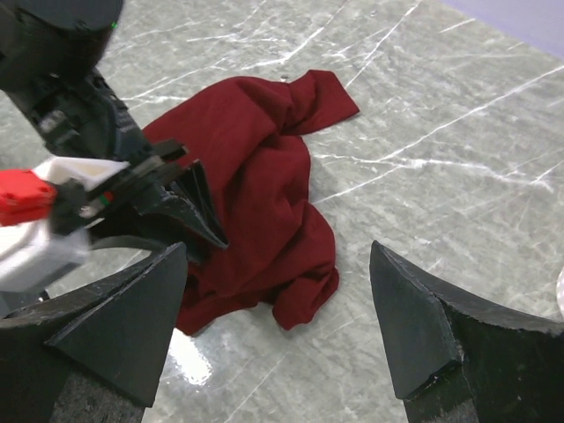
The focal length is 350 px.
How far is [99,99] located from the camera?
0.217m

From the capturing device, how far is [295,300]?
33.6cm

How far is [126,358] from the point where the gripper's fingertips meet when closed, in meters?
0.071

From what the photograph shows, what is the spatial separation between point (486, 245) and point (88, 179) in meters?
0.377

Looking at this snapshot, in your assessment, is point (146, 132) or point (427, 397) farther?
point (146, 132)

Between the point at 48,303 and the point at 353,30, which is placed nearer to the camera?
the point at 48,303

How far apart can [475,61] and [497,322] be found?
536mm

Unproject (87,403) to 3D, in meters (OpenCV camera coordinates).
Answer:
(-0.046, 0.044, 0.078)

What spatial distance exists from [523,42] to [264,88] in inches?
15.64

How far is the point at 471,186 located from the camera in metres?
0.406

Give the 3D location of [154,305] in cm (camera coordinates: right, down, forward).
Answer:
(-4.4, 3.2, 11.4)

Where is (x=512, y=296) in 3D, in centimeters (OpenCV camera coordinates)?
(22.6, 8.8, 34.7)

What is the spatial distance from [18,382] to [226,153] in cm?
28.8

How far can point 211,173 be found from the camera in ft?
1.078

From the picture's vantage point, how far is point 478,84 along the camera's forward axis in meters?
0.473

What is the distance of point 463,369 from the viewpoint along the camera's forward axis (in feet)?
0.225

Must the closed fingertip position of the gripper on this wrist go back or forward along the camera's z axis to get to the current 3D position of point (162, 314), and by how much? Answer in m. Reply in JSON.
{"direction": "back", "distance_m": 0.028}

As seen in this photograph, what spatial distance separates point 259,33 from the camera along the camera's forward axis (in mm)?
568

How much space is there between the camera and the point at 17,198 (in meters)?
0.140

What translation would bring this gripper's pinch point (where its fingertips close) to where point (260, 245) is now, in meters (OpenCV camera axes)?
(-0.021, 0.014, 0.170)

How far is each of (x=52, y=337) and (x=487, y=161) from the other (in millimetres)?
462

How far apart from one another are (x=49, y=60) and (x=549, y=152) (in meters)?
0.502

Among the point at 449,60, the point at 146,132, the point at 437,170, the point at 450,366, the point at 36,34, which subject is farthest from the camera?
the point at 449,60

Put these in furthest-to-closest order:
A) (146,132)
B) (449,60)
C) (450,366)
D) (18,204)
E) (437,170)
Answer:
(449,60) > (437,170) > (146,132) > (18,204) > (450,366)

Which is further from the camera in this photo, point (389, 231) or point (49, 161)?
point (389, 231)

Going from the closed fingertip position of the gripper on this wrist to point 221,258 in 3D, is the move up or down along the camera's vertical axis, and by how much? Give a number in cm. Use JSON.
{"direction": "down", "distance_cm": 2.6}

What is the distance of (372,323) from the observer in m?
0.349
